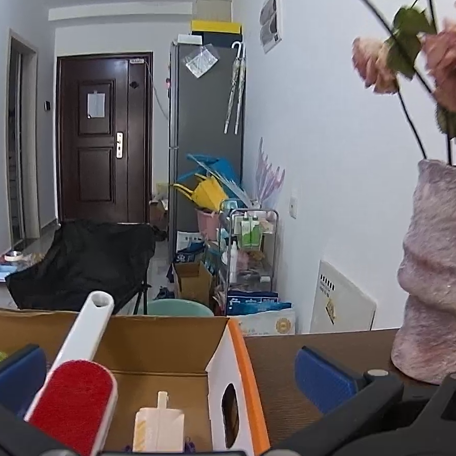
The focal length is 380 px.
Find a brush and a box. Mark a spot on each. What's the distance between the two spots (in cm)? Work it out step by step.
Brush: at (75, 402), depth ≈ 24.4 cm
Box: at (192, 277), depth ≈ 218.2 cm
Gap across the image ≈ 17.5 cm
Depth gap = 218.2 − 24.4 = 193.8 cm
Straight-line distance = √(gap across the image² + depth gap²) = √(17.5² + 193.8²) = 194.6 cm
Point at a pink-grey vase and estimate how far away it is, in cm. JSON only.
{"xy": [454, 266], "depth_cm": 29.8}
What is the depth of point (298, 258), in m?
1.61
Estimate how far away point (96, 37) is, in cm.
395.2
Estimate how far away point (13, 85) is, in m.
3.18
